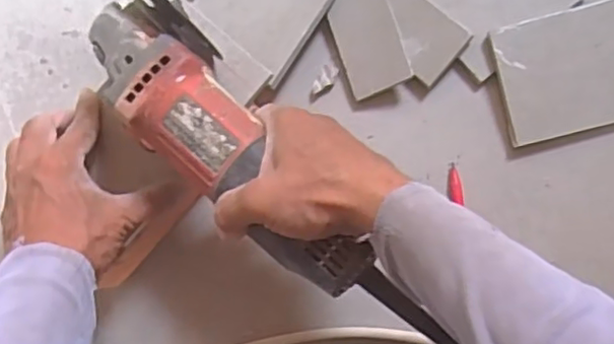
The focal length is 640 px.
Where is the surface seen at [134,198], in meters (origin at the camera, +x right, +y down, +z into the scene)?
(-0.123, 0.019, 0.462)

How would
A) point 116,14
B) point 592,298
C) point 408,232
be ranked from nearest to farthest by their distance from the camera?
point 592,298, point 408,232, point 116,14

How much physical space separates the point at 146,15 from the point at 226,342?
26.9 cm

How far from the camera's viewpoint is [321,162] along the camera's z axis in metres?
0.358

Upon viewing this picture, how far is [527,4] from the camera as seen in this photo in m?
0.491

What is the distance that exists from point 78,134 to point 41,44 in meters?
0.165

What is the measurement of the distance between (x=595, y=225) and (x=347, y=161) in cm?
23.6

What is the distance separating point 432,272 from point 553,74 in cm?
24.3

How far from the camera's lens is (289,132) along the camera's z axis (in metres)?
0.383

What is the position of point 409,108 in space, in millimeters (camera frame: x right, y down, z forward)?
(83, -52, 515)

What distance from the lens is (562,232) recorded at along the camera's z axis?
483 millimetres

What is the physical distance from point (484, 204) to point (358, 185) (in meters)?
0.192

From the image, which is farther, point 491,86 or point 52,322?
point 491,86

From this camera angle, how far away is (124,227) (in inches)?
17.95

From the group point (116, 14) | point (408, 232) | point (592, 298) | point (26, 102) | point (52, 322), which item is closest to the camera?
point (592, 298)

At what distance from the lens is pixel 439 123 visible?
0.509m

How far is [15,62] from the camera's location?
23.02 inches

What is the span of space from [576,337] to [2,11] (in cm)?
54.9

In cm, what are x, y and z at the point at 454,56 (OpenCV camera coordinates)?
(11.5, -9.0, 49.6)

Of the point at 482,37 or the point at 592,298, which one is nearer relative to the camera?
the point at 592,298

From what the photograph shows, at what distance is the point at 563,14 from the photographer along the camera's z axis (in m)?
0.481

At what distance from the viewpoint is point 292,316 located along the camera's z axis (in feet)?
1.721

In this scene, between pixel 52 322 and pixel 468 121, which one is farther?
pixel 468 121
